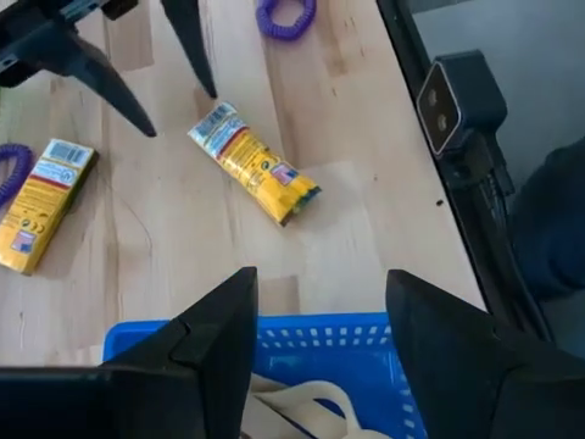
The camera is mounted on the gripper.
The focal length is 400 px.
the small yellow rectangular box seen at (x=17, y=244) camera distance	10 inches
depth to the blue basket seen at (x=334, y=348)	9 inches
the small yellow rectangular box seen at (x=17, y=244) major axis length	4 inches
